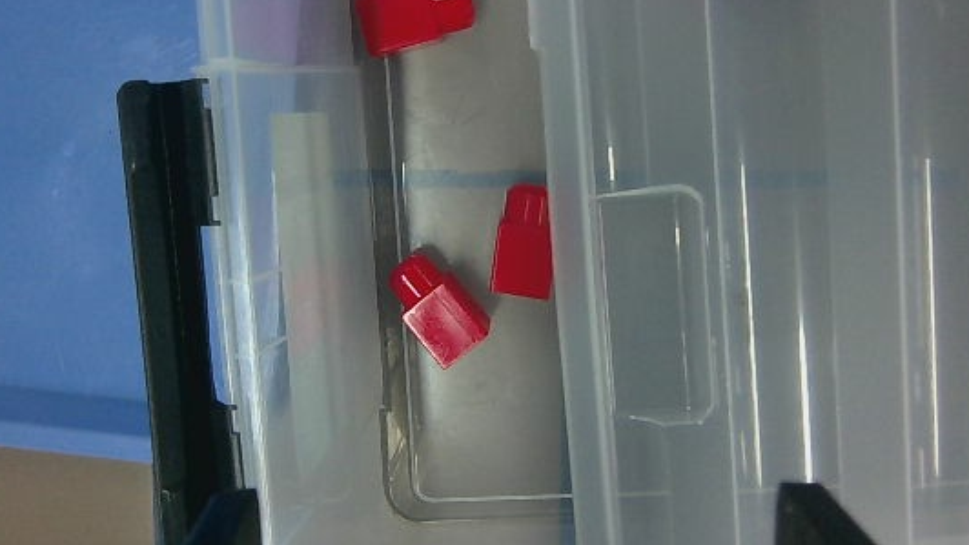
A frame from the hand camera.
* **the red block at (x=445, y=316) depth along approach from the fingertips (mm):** 275
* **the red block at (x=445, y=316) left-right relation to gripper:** left
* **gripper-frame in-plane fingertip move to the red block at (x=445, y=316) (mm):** left by 16, then down by 34
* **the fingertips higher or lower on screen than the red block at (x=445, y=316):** lower
